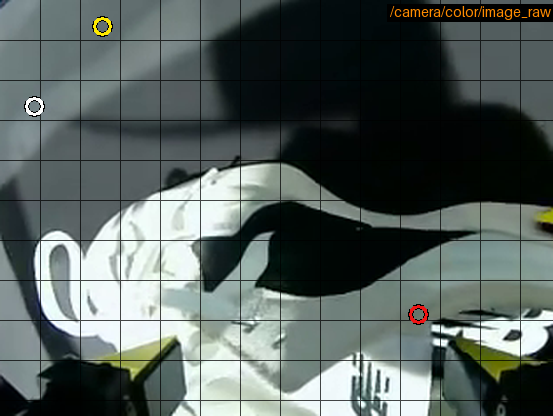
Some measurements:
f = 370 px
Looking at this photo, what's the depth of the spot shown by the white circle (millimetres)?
297 millimetres
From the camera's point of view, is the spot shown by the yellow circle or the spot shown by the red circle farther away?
the spot shown by the yellow circle
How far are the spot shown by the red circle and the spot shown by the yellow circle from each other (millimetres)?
281 millimetres
